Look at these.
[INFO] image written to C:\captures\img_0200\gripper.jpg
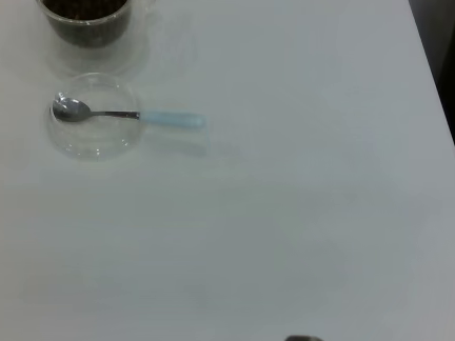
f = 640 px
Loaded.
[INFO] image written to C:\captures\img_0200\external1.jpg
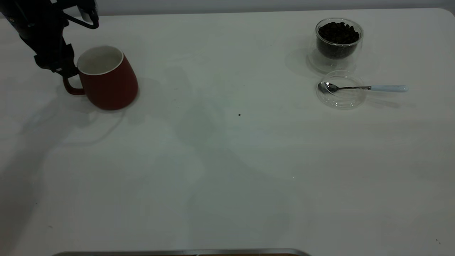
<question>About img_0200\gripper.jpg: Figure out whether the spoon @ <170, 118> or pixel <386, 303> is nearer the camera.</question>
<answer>pixel <386, 303></answer>
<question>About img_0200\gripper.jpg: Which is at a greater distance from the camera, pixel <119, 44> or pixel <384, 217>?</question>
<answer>pixel <119, 44></answer>
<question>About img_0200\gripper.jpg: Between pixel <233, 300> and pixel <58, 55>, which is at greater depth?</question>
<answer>pixel <58, 55></answer>
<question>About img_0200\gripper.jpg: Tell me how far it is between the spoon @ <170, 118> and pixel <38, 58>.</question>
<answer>14.3 centimetres</answer>
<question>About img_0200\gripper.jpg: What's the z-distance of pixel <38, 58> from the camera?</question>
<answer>60.6 centimetres</answer>
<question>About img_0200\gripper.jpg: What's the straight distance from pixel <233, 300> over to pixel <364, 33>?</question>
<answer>31.5 centimetres</answer>
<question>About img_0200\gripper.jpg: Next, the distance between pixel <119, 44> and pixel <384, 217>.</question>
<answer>29.7 centimetres</answer>
